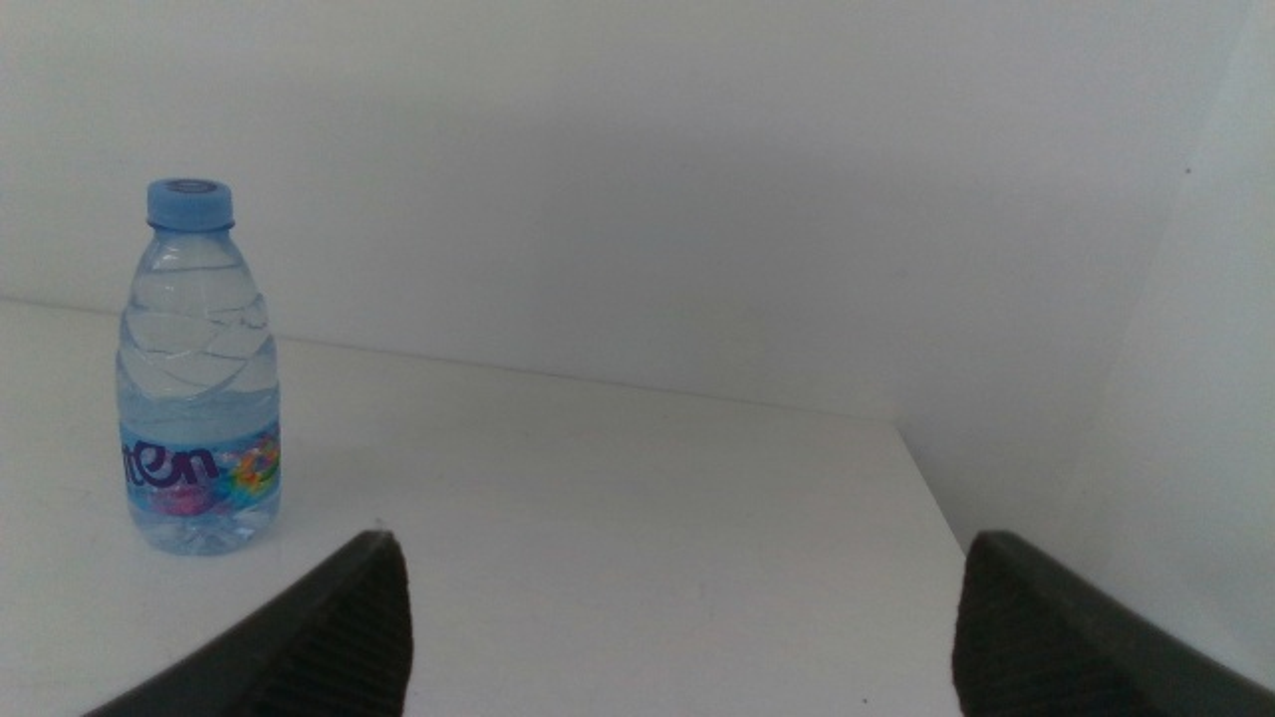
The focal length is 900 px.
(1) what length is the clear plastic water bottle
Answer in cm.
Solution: Looks like 16.5 centimeters.
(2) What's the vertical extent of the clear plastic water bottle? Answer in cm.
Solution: It stands 16.4 centimeters high.
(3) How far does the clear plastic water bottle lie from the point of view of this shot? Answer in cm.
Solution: Its depth is about 38.1 centimeters.
